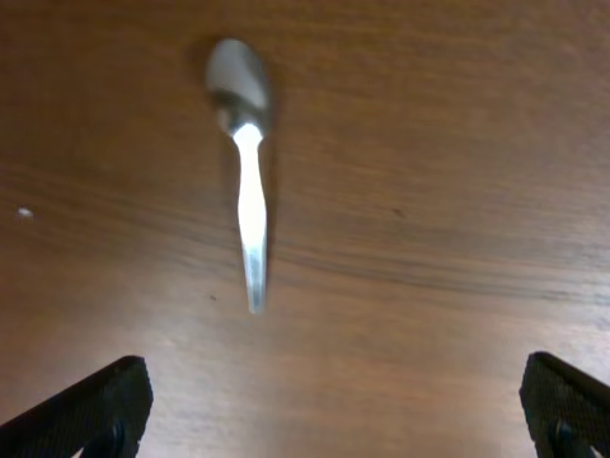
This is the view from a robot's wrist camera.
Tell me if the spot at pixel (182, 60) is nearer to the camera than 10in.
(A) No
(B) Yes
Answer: (B) Yes
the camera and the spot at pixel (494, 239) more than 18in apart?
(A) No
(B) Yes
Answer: (A) No
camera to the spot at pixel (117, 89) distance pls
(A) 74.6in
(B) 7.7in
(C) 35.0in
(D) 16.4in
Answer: (B) 7.7in
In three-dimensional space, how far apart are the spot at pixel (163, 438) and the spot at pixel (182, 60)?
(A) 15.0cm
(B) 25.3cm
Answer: (B) 25.3cm
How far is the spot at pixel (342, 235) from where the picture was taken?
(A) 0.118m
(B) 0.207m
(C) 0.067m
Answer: (B) 0.207m
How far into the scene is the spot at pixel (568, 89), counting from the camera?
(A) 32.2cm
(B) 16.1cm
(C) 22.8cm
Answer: (B) 16.1cm
